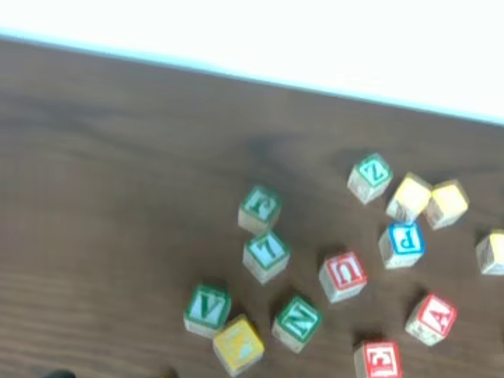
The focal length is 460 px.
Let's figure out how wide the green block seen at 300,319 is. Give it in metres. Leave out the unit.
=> 0.032
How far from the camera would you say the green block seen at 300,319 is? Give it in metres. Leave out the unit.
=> 0.372
